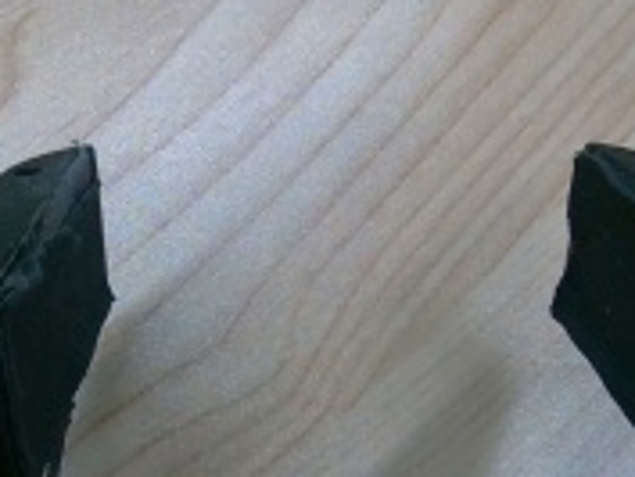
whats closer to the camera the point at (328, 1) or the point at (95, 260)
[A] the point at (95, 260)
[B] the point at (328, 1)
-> A
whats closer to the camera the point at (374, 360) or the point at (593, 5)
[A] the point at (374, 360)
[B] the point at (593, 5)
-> A
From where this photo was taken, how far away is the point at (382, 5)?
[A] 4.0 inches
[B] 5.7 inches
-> B
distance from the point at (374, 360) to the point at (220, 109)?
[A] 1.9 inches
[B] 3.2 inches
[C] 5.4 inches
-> A
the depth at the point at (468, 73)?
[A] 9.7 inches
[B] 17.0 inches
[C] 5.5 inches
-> C
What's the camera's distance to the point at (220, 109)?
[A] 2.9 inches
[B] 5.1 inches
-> B
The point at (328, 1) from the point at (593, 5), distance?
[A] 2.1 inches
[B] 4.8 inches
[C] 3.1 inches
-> A
